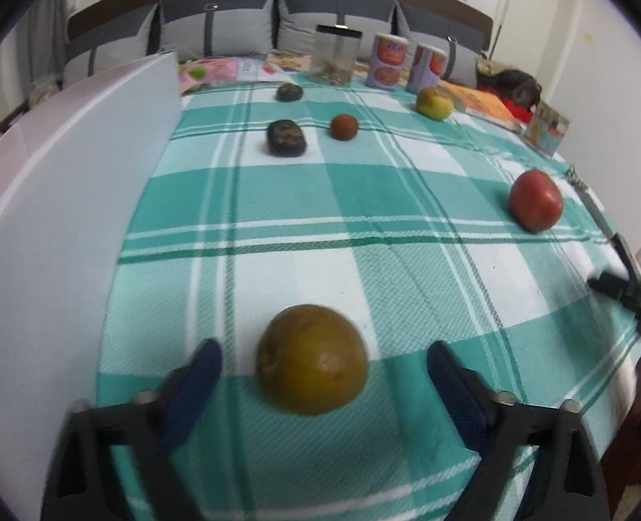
Out of point <528, 334> and point <229, 91>, which is closer in? Point <528, 334>
Roughly how far is point <293, 265> from point <191, 197> in the actual scene? 10.7 centimetres
Pick the farther one: point <243, 93> or point <152, 323>. Point <243, 93>
Point <293, 265> and point <191, 197>: which is further from the camera? Point <191, 197>
Point <290, 286> is how far from the camera? 15.6 centimetres
What is the direct line distance between point <229, 91> and point <528, 334>? 49.9 centimetres
